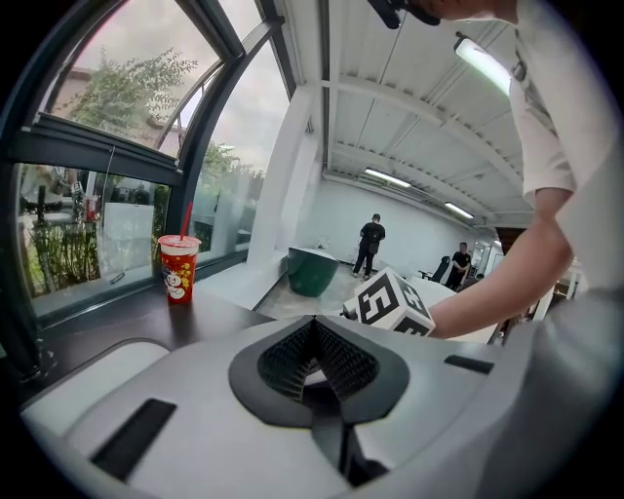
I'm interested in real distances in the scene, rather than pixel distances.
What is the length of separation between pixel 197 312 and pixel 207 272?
92.7cm

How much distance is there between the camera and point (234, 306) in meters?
0.32

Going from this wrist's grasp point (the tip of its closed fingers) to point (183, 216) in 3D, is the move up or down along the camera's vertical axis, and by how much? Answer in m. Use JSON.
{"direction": "up", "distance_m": 0.199}

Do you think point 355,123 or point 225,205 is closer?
point 225,205

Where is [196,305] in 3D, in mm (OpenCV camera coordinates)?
(-264, 136, 268)

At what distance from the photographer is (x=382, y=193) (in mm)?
4152

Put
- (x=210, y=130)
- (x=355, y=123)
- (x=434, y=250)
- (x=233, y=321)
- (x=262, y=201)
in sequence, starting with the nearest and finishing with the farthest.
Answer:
1. (x=233, y=321)
2. (x=210, y=130)
3. (x=262, y=201)
4. (x=355, y=123)
5. (x=434, y=250)

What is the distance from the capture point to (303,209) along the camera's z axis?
3.10m

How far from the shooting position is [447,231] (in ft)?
13.91

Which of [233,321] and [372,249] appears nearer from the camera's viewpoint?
[233,321]

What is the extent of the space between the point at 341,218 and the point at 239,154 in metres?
3.55

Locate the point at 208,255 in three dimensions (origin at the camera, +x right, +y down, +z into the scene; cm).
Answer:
(-89.9, 8.6, 110.2)

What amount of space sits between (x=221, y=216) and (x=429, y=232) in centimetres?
566.0

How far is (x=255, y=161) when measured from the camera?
1.38 m

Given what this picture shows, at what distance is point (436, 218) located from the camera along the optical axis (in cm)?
418.7

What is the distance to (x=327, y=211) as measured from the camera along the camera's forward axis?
4.29m

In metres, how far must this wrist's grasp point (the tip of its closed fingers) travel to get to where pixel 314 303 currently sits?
2.01

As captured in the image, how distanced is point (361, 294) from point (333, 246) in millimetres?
4266

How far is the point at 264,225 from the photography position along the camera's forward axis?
1.41 m

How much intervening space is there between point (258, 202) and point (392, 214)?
4.23 m

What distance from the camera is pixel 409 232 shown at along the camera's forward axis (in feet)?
14.02

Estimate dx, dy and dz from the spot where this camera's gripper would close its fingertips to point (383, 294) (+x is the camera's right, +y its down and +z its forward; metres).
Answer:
(0.068, 0.000, 0.037)

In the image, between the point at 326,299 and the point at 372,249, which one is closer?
the point at 326,299

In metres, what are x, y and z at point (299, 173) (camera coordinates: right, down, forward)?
(-0.222, -1.188, 2.278)

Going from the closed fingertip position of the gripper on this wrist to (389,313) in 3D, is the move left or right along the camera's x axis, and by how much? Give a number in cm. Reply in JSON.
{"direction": "right", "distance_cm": 6.6}

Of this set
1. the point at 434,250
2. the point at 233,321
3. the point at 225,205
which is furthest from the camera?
the point at 434,250

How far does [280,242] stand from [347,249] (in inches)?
100.62
